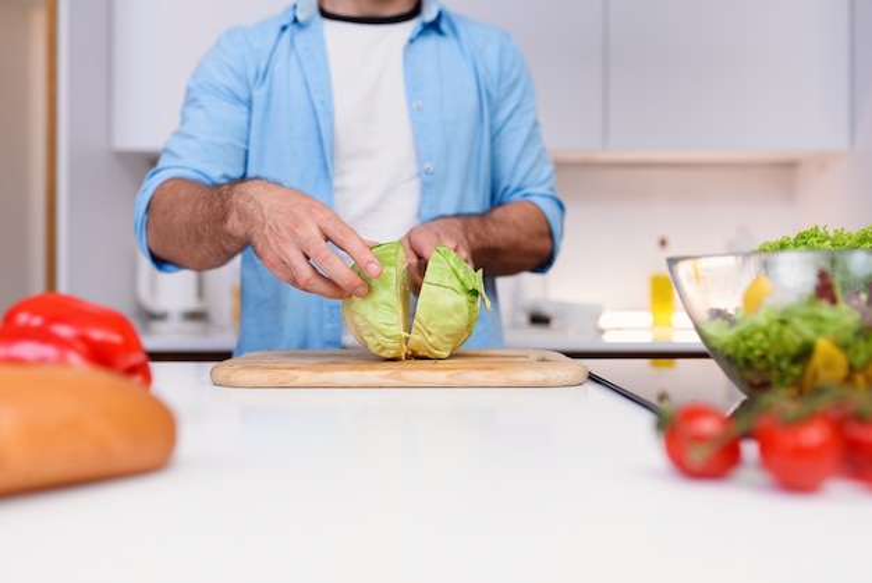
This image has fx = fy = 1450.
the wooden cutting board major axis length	1 foot.
